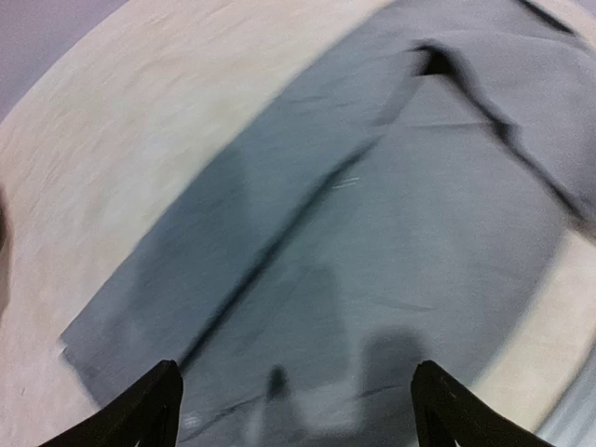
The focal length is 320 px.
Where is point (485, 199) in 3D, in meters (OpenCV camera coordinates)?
(0.143, -0.014, 0.210)

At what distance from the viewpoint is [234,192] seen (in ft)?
0.763

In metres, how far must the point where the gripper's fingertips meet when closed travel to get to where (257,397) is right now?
0.114

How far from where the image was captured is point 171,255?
0.729 feet

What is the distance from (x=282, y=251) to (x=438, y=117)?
159 millimetres

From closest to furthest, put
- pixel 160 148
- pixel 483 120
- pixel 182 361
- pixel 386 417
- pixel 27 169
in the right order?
pixel 386 417 → pixel 182 361 → pixel 483 120 → pixel 160 148 → pixel 27 169

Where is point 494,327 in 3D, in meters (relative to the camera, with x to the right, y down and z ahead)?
(0.136, 0.075, 0.180)

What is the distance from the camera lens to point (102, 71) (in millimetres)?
316

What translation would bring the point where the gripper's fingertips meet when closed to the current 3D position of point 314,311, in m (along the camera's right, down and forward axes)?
(0.012, 0.007, 0.105)

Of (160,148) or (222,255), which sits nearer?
(222,255)

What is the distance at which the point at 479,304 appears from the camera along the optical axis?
7.31 inches

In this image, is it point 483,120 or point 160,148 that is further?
point 160,148

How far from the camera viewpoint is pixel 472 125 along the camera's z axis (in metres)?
0.220

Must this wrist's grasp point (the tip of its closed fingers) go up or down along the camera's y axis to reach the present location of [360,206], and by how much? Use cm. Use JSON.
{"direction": "up", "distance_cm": 6.1}

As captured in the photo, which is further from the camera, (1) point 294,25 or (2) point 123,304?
(1) point 294,25

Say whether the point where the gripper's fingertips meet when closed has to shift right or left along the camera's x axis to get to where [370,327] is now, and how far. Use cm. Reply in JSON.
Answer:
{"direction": "right", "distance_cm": 4.7}

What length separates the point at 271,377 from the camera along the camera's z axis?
187 mm

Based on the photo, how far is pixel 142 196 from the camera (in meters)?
0.251

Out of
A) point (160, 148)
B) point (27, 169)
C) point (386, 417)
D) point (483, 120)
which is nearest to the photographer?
point (386, 417)

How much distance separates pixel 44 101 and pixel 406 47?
455 mm

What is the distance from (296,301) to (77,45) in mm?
483

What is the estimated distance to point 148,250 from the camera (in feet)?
0.744

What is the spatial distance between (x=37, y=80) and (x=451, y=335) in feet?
1.978

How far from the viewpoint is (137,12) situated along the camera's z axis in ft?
1.148

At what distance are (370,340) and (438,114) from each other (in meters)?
0.178

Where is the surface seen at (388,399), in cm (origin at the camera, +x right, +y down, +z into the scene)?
(5.9, 11.6, 17.4)

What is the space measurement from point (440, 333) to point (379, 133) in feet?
0.491
